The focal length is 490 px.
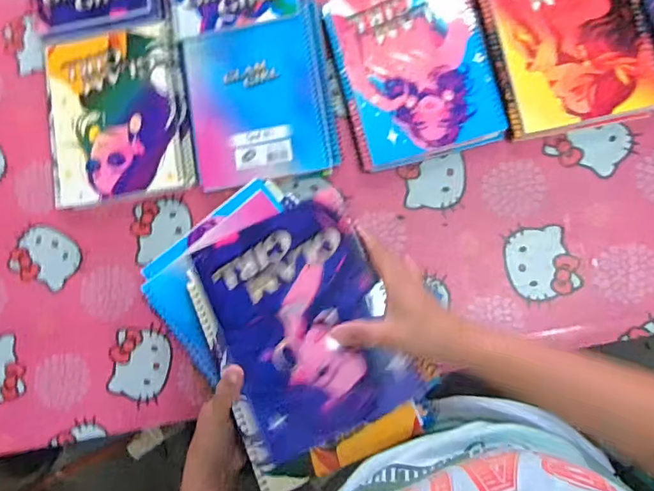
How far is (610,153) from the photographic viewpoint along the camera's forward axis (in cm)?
53.2

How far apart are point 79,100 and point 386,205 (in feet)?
1.25

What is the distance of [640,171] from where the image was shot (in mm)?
528

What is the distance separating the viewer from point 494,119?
527 millimetres

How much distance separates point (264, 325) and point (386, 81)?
0.30 m

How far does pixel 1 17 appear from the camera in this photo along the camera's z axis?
631 millimetres

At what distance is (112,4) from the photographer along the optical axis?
59.1 cm

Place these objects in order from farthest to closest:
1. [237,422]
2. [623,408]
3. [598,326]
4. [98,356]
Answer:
[98,356] > [598,326] > [237,422] > [623,408]

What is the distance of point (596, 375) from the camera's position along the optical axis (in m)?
0.38

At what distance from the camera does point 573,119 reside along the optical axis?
1.705ft

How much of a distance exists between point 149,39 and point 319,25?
20.1 centimetres

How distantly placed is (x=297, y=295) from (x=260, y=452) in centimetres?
13.7

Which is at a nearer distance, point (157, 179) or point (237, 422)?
point (237, 422)

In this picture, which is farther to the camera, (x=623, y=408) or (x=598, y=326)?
(x=598, y=326)

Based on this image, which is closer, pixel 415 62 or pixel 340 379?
pixel 340 379

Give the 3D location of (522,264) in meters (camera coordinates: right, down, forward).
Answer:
(0.213, 0.021, 0.534)

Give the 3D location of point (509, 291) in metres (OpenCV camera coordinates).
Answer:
(0.198, 0.050, 0.533)

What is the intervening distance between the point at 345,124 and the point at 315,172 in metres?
0.07

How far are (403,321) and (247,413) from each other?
0.519ft

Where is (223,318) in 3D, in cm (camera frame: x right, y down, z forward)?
(-9.2, 6.5, 43.9)

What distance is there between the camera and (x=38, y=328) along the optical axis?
586 millimetres

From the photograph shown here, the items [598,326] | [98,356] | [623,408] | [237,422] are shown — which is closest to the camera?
[623,408]

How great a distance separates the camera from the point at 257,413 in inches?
16.71
